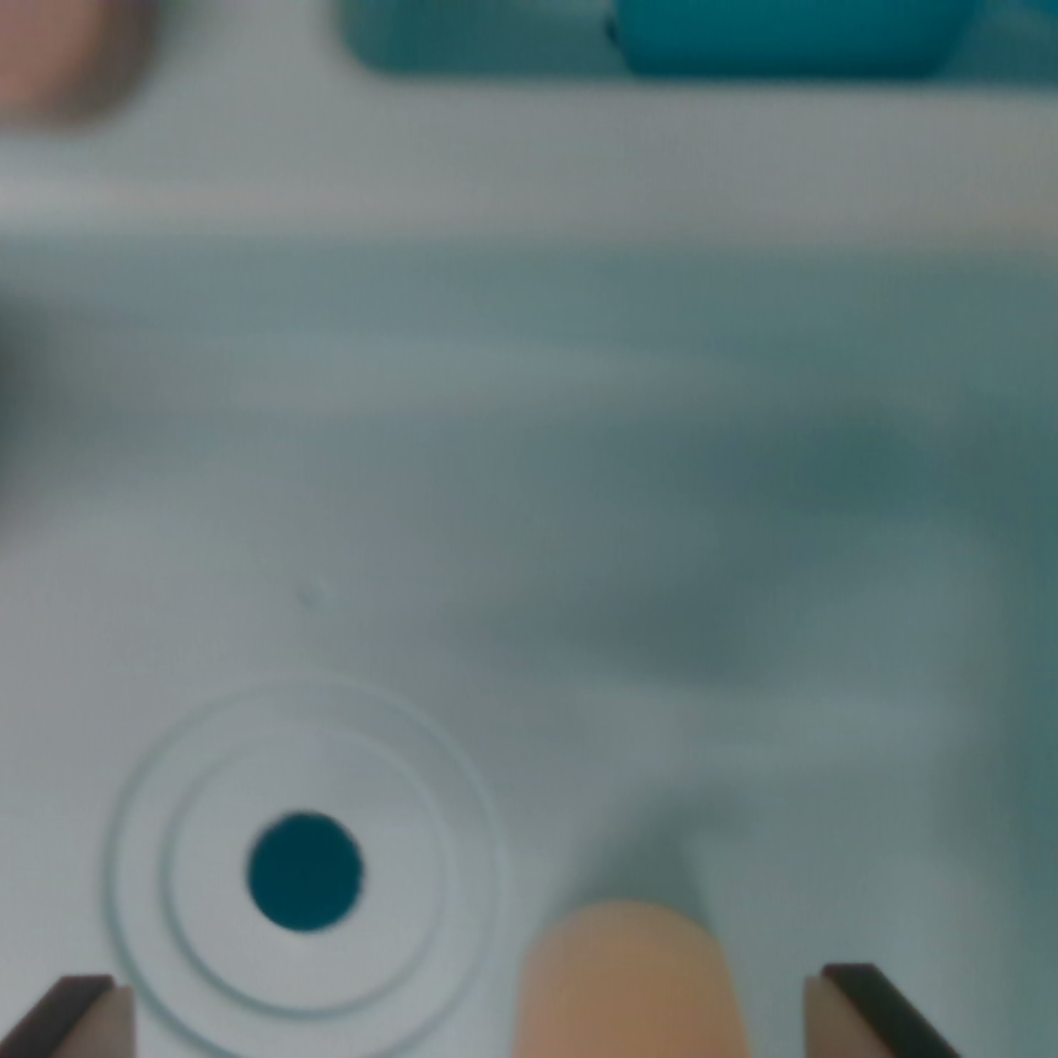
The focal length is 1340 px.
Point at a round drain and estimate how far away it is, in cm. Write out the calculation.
Pixel: (303, 882)
Opposite edges: (109, 869), (501, 869)
Apparent size = 501 − 109 = 392 px
True size ≈ 6.0 cm
Distance = focal length × true size / apparent size = 1340 × 6.0 / 392 = 20.5 cm
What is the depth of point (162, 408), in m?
0.203
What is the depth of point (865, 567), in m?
0.199
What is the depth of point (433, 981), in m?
0.203
